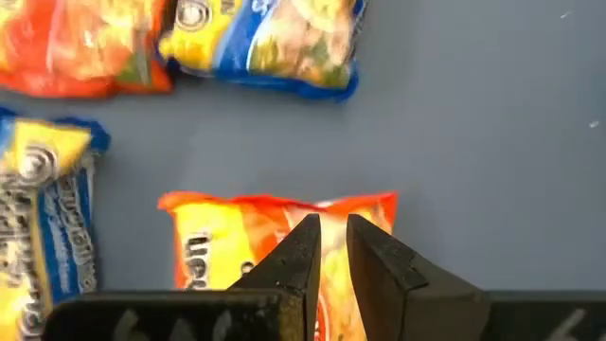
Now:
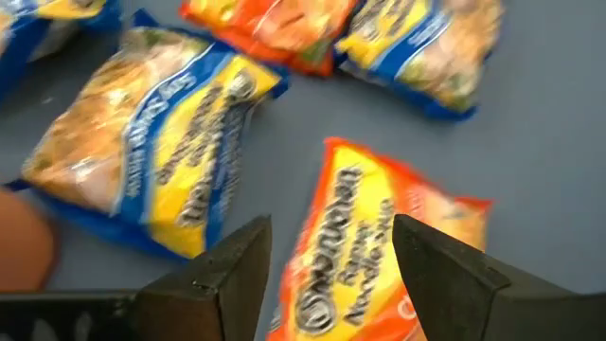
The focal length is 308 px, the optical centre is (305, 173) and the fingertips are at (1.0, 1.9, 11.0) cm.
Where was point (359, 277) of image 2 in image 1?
out of view
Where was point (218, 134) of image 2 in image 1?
[26, 245]
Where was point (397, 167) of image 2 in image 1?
[260, 203]
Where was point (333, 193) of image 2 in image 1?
[187, 270]
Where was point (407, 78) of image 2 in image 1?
[261, 65]
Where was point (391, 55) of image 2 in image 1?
[234, 37]
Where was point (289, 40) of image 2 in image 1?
[98, 62]
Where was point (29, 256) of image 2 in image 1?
out of view
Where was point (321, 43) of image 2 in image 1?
[138, 54]
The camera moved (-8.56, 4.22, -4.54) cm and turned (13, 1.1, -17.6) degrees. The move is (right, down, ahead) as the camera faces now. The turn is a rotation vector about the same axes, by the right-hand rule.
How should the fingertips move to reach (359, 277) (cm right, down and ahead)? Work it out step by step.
Match in image 1: out of view, so can't triangulate
Estimated depth ≈ 14.9 cm
Right of the camera = (x - centre x) * depth / focal length = (359 - 305) * 14.9 / 308 = 2.6 cm
Down from the camera = (y - centre y) * depth / focal length = (277 - 173) * 14.9 / 308 = 5.0 cm
Offset = (right, down, depth) - fingertips = (2.6, 5.0, 14.9) - (1.0, 1.9, 11.0) = (1.6, 3.1, 3.9) cm
Would closing now pinch that exact spot? no
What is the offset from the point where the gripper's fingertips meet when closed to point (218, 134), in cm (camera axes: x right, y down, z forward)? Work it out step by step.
Match in image 1: (26, 245)
Lens distortion: small
With the camera's turn undone = (26, 245) rotated by (-13, -1.1, 17.6) degrees = (-19, 226)
Parallax in x = -19 - 218 = -237 px
Pixels from centre = -19 - 305 = -324 px
Depth = (focal length * move right - pixels from centre * move ahead) / parallax = (308 * (-8.56) - (-324) * (-4.54)) / (-237) = (-2636.48 - 1470.96) / (-237) = -4107.44 / (-237) = 17.3 cm
Right of the camera = (x - centre x) * depth / focal length = (218 - 305) * 17.3 / 308 = -4.9 cm
Down from the camera = (y - centre y) * depth / focal length = (134 - 173) * 17.3 / 308 = -2.2 cm
Offset = (right, down, depth) - fingertips = (-4.9, -2.2, 17.3) - (1.0, 1.9, 11.0) = (-5.9, -4.1, 6.3) cm
Would closing now pinch that exact spot? no
